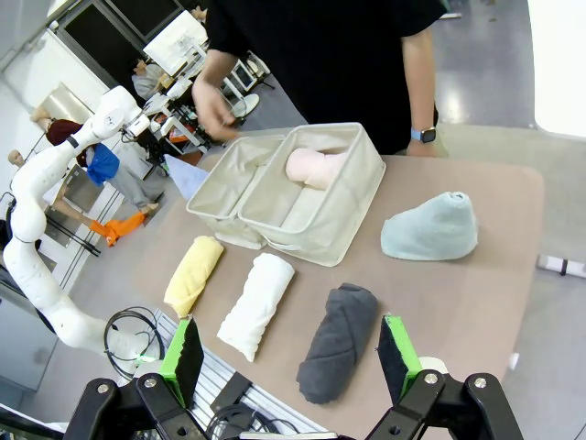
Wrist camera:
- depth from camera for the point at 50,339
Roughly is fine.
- 10 ft
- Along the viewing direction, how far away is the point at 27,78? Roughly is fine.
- 9 ft
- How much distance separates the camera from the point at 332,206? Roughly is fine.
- 2 ft
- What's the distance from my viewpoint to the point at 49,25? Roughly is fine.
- 9 ft
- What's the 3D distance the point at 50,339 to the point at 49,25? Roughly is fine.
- 13 ft
